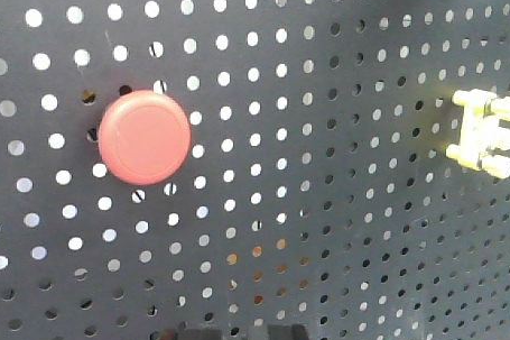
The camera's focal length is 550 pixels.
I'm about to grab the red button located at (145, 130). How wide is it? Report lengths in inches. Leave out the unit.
1.5
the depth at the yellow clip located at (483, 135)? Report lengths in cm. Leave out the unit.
30.8
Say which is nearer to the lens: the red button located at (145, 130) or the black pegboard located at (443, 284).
red button
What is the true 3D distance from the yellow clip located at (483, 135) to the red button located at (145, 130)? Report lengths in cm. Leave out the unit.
19.4
